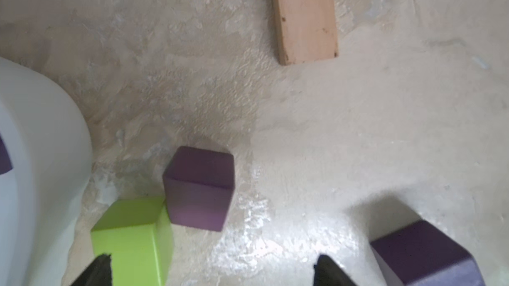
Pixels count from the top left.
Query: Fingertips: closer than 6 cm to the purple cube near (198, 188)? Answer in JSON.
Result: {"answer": true}
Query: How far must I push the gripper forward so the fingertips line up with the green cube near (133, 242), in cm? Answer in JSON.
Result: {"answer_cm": 2.3}
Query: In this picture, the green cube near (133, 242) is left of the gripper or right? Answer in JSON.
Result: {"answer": "left"}
